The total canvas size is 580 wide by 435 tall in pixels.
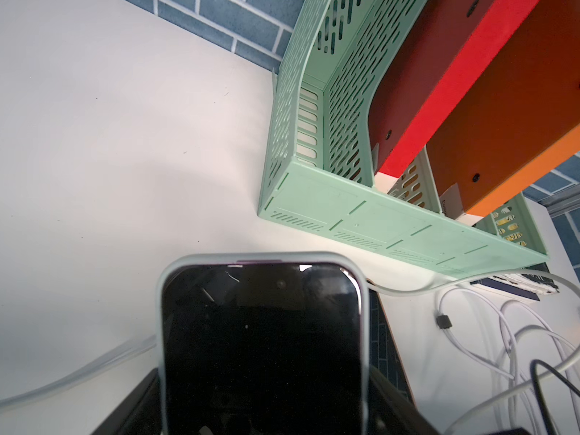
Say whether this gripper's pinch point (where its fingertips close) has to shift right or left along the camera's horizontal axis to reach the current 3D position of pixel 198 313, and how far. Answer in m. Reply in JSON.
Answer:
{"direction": "left", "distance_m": 0.020}

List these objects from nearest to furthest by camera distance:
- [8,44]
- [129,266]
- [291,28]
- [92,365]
[92,365]
[129,266]
[8,44]
[291,28]

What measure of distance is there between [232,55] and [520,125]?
0.349 m

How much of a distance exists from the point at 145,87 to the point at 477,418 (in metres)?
0.514

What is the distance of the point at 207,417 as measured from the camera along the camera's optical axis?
2.95 inches

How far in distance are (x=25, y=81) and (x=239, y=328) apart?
32.1cm

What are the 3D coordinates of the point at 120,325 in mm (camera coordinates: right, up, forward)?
(-131, -78, 169)

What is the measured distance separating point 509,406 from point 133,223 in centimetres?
46.2

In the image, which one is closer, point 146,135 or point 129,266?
point 129,266

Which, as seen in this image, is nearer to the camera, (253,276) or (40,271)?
(253,276)

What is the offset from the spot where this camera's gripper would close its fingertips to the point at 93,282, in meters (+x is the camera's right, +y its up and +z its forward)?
(-0.145, 0.008, 0.081)

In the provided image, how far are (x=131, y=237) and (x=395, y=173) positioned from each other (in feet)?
0.785

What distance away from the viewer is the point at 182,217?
227 mm

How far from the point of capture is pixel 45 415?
0.430 ft

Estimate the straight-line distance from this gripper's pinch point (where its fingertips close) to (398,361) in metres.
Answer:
0.223

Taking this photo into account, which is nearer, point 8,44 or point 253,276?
point 253,276

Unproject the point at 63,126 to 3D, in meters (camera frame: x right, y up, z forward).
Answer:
(-0.217, 0.082, 0.214)

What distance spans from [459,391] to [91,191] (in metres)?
0.431

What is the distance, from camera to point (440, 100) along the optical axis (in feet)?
0.601

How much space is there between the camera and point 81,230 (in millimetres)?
184

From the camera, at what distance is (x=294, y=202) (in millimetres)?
241

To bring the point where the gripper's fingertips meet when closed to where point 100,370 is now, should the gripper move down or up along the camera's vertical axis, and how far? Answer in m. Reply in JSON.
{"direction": "down", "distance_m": 0.045}

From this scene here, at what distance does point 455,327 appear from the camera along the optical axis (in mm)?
327

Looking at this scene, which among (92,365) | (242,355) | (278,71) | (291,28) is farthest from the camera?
(278,71)

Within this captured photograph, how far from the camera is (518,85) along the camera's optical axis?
0.794 feet

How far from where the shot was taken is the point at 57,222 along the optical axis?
179 mm

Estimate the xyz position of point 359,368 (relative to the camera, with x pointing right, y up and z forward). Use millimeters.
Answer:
(23, -47, 81)
